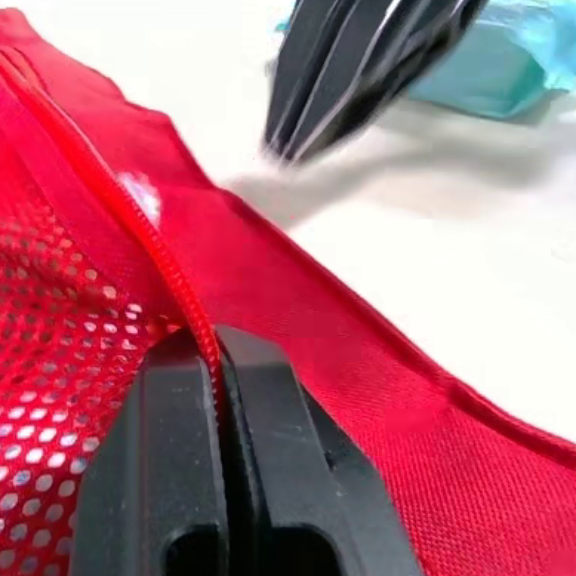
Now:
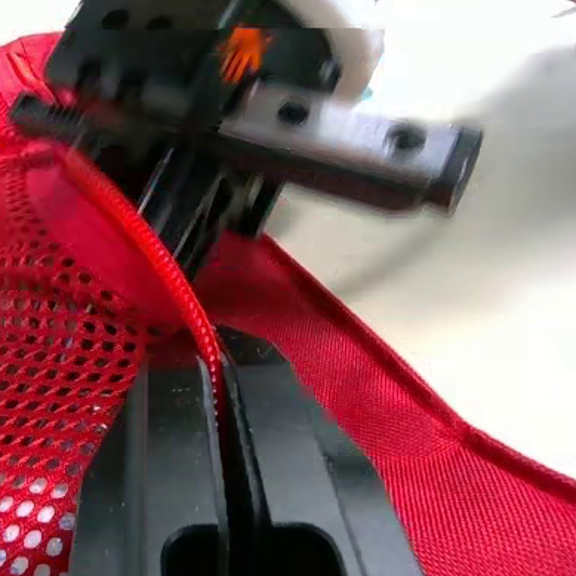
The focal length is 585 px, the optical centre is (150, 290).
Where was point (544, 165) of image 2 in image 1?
out of view
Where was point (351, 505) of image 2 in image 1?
on the gripper
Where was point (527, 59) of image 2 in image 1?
out of view
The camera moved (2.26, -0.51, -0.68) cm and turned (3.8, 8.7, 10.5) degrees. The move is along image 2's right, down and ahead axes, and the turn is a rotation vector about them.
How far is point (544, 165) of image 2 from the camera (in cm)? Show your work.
In image 1: out of view, so can't triangulate
Depth ≈ 19.9 cm
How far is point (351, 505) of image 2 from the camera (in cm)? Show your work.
In image 1: it moves with the camera, so can't triangulate
Depth ≈ 6.0 cm
